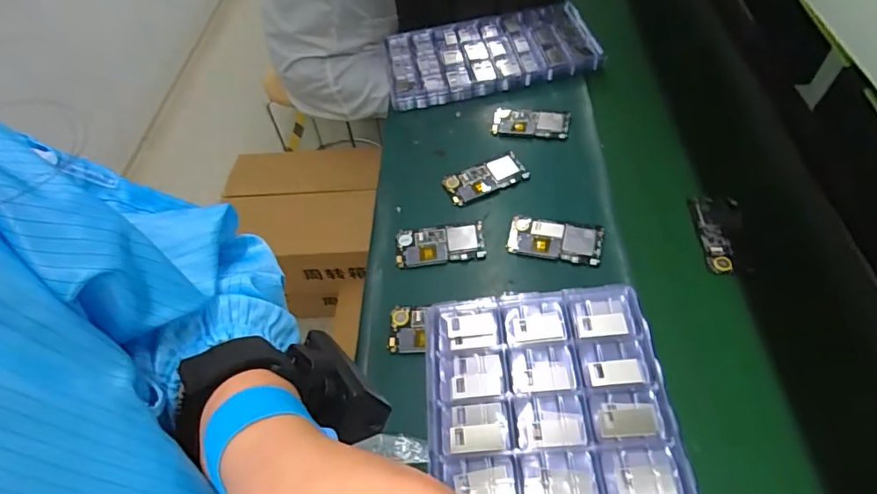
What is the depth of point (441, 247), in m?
0.686
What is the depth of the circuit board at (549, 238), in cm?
66.8
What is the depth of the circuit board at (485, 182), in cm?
73.8
